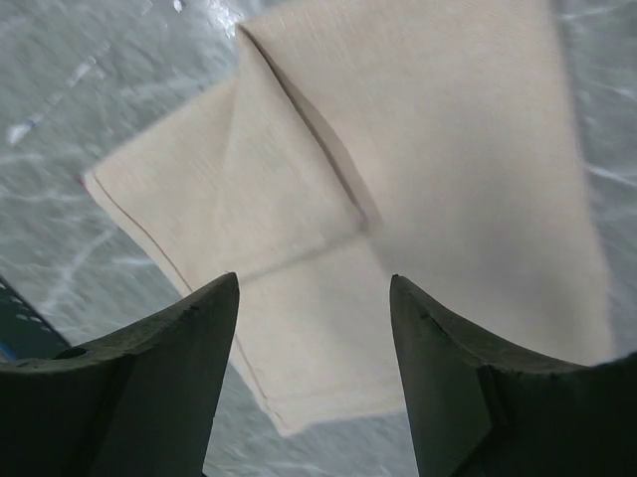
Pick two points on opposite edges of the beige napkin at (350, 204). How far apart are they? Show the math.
Physical size ≈ 26.2 cm
Opposite edges: (145, 250), (579, 155)
Size in the image = √((579 - 145)² + (250 - 155)²) = 444 px
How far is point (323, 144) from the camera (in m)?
0.210
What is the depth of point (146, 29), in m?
0.200
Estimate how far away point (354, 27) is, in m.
0.182
